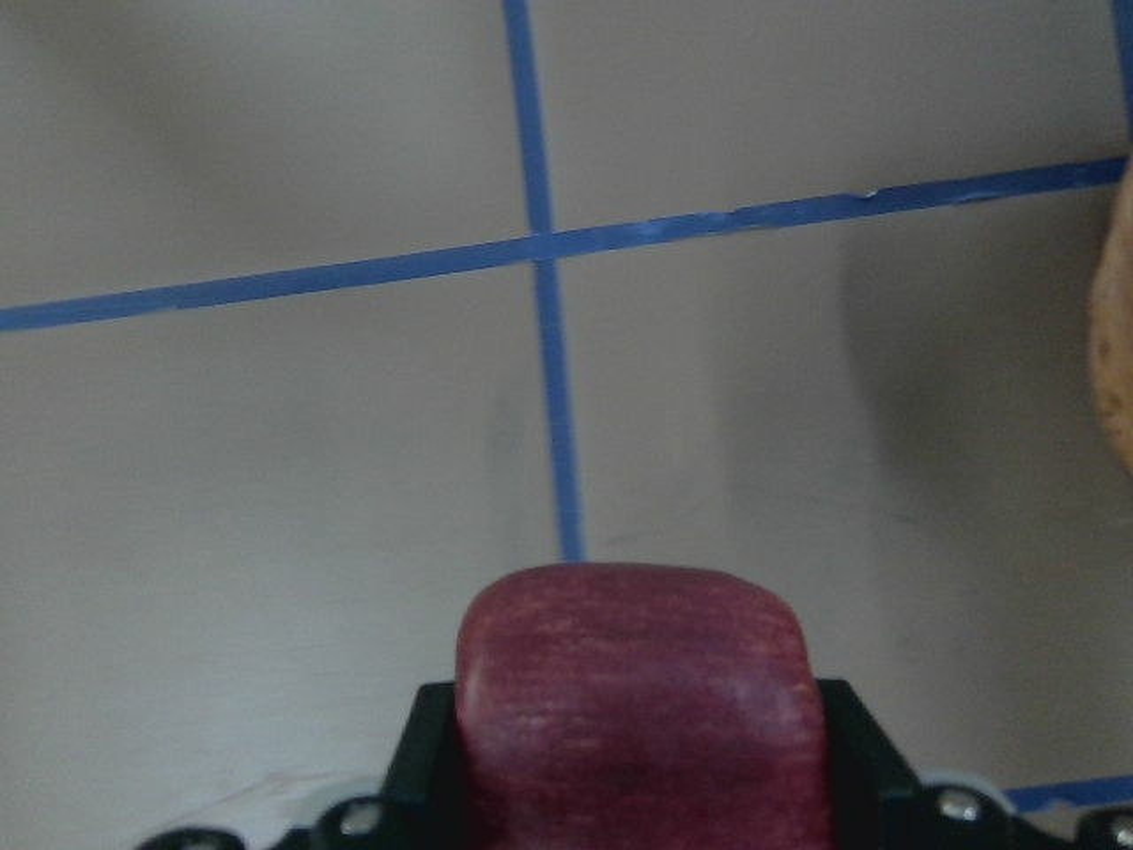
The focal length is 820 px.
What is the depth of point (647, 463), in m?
0.32
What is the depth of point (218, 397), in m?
0.33
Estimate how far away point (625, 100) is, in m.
0.32
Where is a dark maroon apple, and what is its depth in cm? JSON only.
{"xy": [639, 703], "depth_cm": 13.2}
